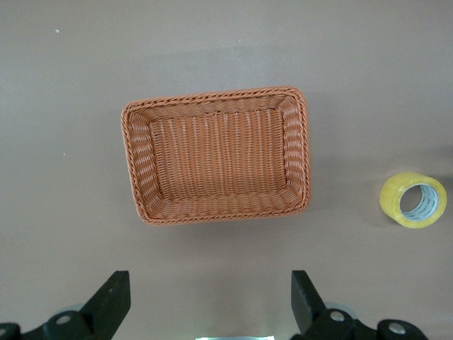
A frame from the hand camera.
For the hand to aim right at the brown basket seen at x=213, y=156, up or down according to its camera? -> Nudge it up.
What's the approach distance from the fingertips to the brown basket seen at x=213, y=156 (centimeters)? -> Still 41.5 cm.
